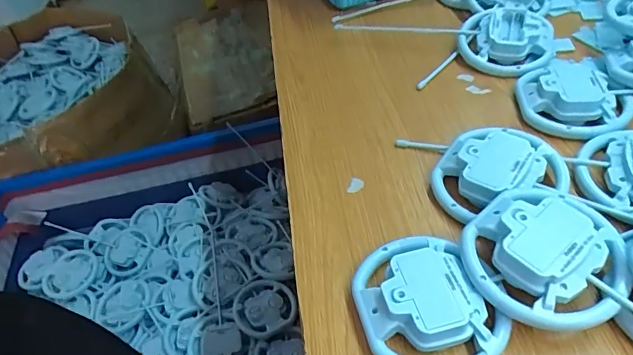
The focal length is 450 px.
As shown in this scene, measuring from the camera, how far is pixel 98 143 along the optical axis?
3.424 feet

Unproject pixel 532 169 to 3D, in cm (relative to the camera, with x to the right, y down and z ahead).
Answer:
(17.3, -0.6, 35.7)

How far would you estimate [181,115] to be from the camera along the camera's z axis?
4.580 ft

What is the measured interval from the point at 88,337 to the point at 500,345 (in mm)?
264

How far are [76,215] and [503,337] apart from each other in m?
1.083

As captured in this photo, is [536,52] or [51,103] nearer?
[536,52]

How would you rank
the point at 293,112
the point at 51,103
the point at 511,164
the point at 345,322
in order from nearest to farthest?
the point at 345,322 < the point at 511,164 < the point at 293,112 < the point at 51,103

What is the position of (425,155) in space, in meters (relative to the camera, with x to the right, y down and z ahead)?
(0.104, -0.021, 0.427)

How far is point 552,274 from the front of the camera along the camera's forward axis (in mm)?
275

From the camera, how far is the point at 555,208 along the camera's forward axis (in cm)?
30.6

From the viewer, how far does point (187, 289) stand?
81.8cm

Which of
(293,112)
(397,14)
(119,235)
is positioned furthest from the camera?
(119,235)

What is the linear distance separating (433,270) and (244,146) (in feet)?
2.604

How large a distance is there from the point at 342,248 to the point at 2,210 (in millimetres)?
1018

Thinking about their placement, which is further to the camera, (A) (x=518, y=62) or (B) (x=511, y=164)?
(A) (x=518, y=62)

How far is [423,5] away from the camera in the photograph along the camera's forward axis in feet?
2.145

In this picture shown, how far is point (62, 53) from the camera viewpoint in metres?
1.395

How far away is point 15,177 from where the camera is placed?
3.377ft

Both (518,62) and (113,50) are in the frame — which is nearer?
(518,62)

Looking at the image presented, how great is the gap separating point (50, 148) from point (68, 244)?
0.225 metres

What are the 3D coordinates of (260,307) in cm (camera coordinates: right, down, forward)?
(-9.2, 21.4, 73.4)

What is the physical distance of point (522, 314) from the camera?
0.279 meters

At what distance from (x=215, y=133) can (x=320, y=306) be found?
763 millimetres
